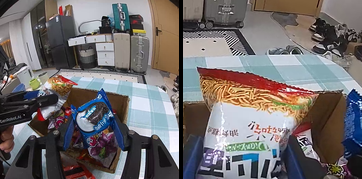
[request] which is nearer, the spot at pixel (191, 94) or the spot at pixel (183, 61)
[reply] spot at pixel (191, 94)
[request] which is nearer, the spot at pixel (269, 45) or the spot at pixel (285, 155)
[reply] spot at pixel (285, 155)
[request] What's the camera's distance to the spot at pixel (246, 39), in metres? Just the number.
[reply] 1.92
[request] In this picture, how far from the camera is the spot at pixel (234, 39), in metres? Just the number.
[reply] 1.83
